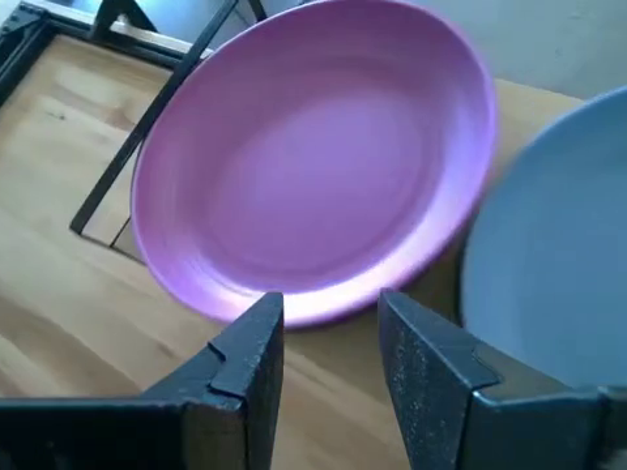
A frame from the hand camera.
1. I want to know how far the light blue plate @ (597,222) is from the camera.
7.8 inches
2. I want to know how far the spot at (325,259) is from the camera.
8.1 inches
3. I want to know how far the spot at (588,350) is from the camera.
7.2 inches
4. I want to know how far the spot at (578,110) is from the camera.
7.5 inches
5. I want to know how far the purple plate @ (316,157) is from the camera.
9.2 inches
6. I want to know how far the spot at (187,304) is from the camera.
7.8 inches
